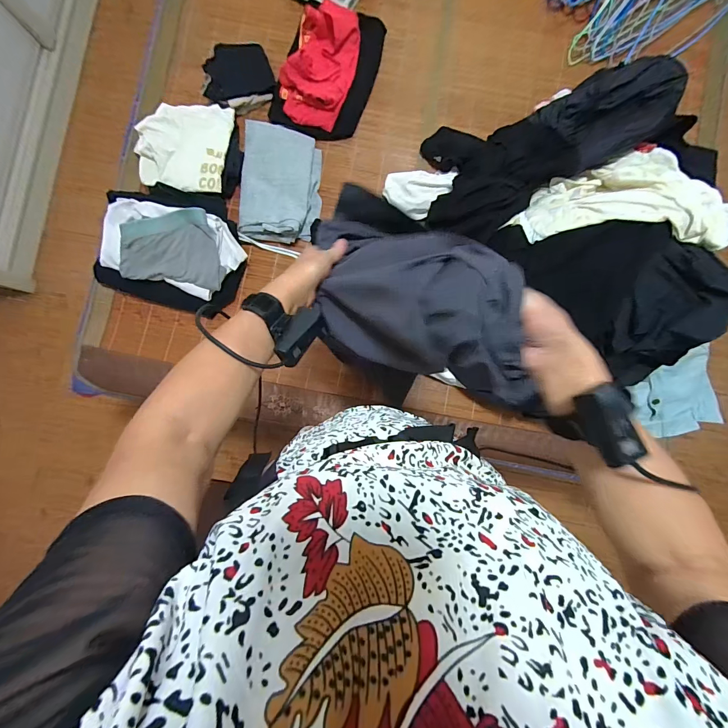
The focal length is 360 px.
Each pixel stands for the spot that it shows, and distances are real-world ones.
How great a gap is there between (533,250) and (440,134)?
1.299ft

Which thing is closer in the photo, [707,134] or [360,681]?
[360,681]

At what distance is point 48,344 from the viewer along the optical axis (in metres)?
1.468

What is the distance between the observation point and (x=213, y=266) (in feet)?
2.668

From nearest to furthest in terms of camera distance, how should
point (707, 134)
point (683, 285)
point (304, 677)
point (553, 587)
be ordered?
1. point (304, 677)
2. point (553, 587)
3. point (683, 285)
4. point (707, 134)

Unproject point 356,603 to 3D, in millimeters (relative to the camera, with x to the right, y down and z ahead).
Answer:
(-3, 113, 168)

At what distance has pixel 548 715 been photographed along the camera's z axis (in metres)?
0.139

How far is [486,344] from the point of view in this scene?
32.9 cm

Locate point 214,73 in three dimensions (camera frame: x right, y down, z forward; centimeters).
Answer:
(-37.3, -72.5, 88.8)

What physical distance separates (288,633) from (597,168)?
0.987 metres

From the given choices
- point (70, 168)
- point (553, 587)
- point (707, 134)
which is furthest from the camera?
point (70, 168)

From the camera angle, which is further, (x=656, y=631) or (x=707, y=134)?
(x=707, y=134)

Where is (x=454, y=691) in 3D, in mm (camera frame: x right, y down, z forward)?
(37, 134, 146)

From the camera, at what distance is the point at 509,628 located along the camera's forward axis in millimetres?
169

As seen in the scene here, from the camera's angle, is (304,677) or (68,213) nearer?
(304,677)

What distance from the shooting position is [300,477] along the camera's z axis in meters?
0.240

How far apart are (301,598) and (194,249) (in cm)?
81.8

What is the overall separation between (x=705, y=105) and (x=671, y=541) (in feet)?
3.829

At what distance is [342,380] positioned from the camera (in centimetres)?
87.1

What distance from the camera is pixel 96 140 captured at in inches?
56.54

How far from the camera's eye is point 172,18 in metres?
0.903

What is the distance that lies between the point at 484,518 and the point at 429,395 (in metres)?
0.675

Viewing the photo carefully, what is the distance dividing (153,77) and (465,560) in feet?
4.123
